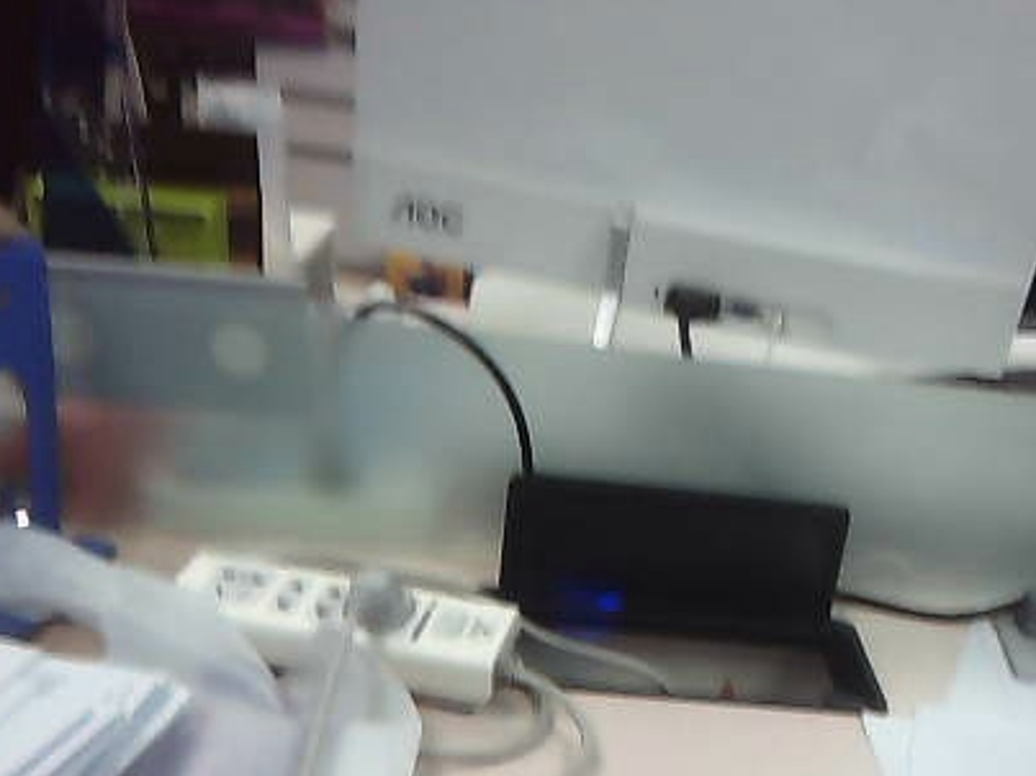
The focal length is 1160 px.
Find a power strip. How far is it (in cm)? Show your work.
Location: (440, 641)
Opposite edges: (188, 590), (502, 656)
Size in pixels = sqrt((502 - 188)^2 + (656 - 590)^2) = 321 px
Actual size: about 17.4 cm
Distance = focal length * actual size / size in pixels = 1160 * 17.4 / 321 = 62.9 cm
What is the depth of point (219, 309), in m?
0.720
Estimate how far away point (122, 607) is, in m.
0.608
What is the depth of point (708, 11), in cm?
82.5
